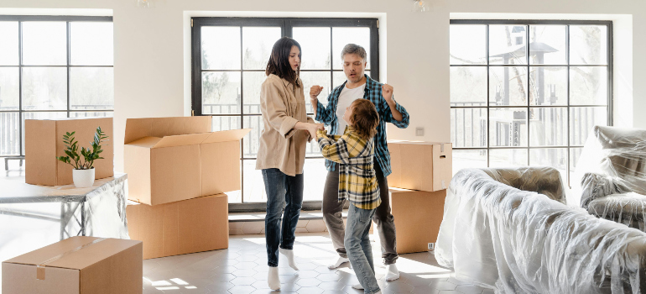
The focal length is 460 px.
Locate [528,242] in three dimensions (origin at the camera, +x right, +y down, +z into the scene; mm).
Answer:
(765, 353, 1692)

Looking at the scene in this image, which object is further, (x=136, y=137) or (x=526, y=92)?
(x=526, y=92)

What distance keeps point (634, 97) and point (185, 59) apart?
3.69m

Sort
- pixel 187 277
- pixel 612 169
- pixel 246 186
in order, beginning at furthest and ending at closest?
pixel 246 186
pixel 612 169
pixel 187 277

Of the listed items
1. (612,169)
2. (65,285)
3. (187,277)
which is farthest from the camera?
(612,169)

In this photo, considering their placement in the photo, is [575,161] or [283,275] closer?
[283,275]

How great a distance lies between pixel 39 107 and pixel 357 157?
2.88m

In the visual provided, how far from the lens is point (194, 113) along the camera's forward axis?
3.65 meters

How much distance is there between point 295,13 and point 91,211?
7.33 ft

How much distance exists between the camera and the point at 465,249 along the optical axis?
2.26 meters

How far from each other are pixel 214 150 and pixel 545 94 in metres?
2.86

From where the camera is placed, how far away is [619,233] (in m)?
1.34

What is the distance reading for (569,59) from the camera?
3977 millimetres

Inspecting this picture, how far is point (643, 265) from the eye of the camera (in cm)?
124

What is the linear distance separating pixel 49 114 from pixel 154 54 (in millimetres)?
1018

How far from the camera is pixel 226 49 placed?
3.68 meters

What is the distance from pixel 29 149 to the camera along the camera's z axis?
2.07 m

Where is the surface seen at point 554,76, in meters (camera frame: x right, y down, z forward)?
(2.02, -0.61, 3.98)

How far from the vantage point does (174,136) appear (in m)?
2.75

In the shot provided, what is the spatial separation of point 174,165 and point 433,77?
2.07m

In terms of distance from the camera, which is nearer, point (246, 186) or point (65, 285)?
point (65, 285)

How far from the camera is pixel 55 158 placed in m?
2.04

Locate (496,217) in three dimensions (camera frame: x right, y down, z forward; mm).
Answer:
(749, 303, 1972)
